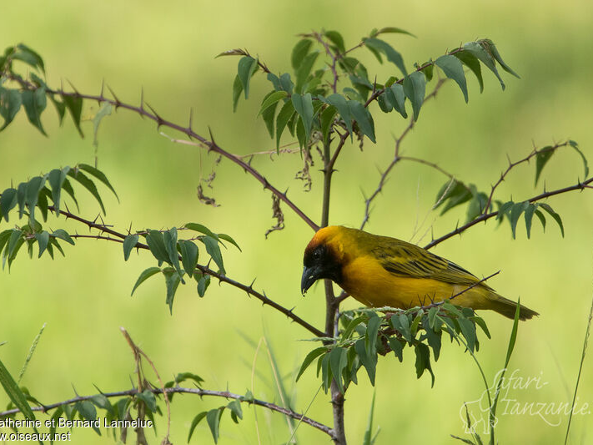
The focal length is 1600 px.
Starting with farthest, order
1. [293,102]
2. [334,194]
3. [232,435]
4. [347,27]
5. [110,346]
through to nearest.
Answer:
[347,27] → [334,194] → [110,346] → [232,435] → [293,102]

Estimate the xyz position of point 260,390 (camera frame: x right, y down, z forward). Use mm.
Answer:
(-218, 1021, 9760)

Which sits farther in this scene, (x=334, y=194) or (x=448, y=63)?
(x=334, y=194)

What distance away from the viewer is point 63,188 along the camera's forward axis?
501 cm

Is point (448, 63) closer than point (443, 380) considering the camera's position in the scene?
Yes

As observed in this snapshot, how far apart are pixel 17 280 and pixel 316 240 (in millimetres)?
5055

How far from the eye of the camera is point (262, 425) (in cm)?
919

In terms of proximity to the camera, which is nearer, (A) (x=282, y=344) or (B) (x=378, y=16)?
(A) (x=282, y=344)

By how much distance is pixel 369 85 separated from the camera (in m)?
5.94

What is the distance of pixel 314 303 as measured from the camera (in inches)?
432

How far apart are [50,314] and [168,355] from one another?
42.6 inches

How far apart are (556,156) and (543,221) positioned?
25.7 feet

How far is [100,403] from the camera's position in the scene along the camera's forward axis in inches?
213

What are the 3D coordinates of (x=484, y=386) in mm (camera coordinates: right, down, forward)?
(1089, 954, 9287)

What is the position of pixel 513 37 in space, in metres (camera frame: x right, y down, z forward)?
(2.09, -1.79, 15.43)

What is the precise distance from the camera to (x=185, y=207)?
12907 mm

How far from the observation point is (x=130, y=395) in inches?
225

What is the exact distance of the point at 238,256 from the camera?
1198 centimetres

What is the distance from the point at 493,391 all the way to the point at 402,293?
101 centimetres

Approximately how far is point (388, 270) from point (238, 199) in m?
5.50

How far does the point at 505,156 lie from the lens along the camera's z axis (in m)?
13.2

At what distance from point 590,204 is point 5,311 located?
453 centimetres

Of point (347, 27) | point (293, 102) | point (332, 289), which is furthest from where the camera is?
point (347, 27)
